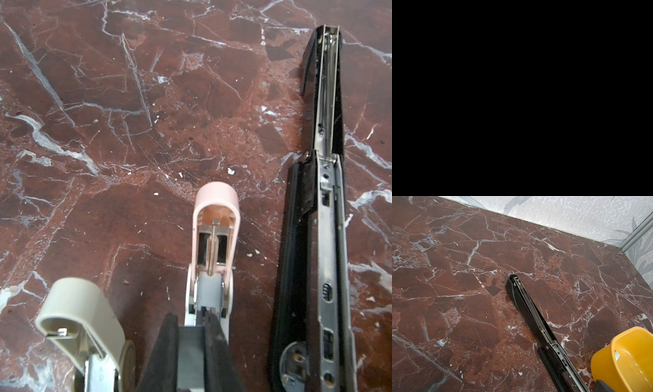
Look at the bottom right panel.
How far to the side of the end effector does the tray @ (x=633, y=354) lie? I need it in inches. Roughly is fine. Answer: It's 10 in to the right.
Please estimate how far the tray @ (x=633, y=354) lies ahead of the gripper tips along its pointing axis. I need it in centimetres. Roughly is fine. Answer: 20 cm along the approach axis.
